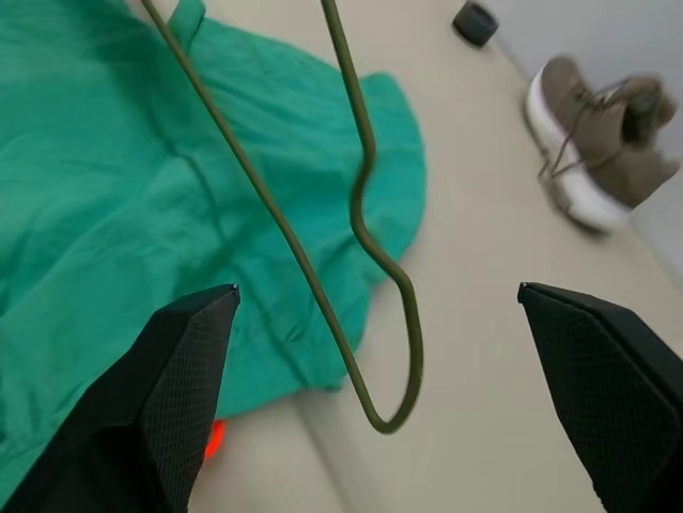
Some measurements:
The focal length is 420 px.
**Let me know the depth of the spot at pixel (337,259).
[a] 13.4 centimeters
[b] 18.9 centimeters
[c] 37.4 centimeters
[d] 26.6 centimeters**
[d] 26.6 centimeters

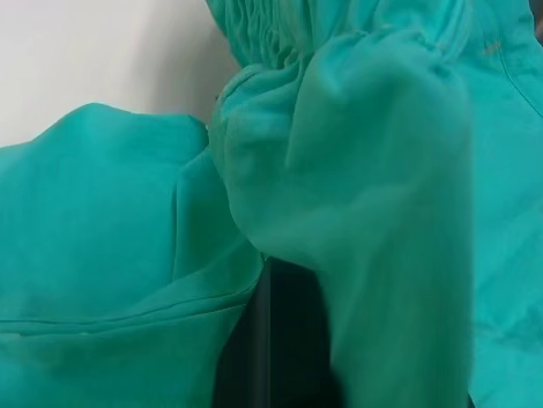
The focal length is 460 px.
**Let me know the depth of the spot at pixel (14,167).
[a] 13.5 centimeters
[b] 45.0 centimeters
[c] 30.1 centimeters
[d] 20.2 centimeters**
[a] 13.5 centimeters

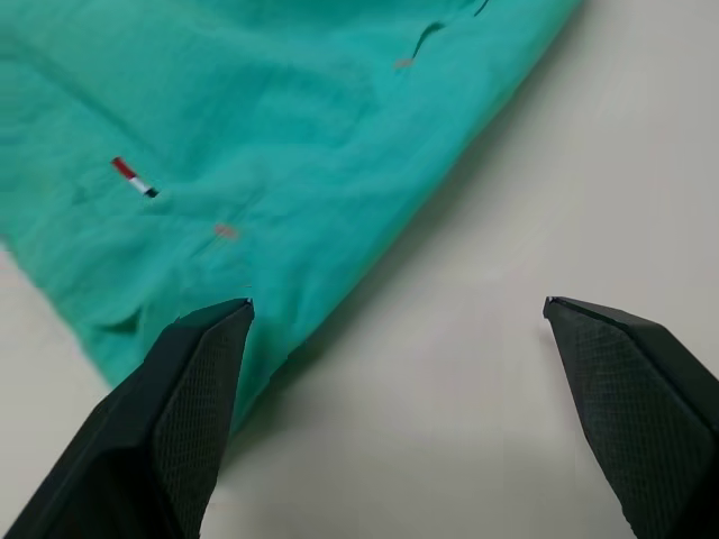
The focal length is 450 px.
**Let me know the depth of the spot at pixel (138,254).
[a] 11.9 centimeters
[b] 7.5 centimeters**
[a] 11.9 centimeters

